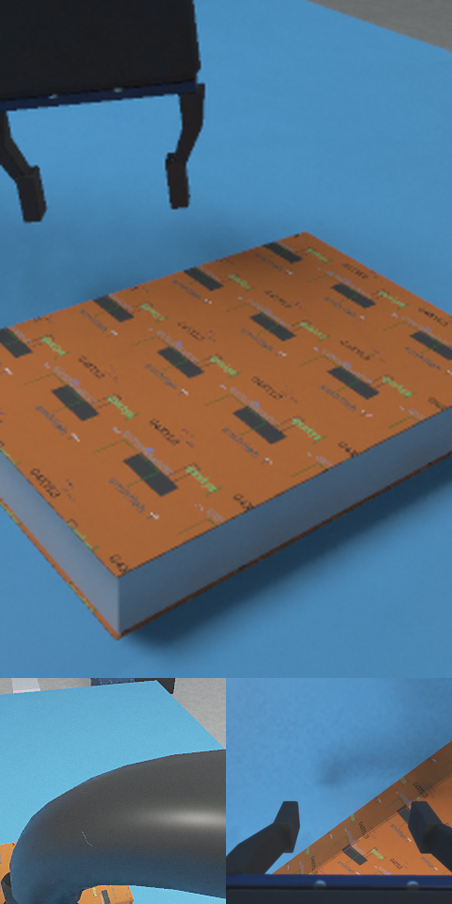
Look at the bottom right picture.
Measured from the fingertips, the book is 5.3 cm away.
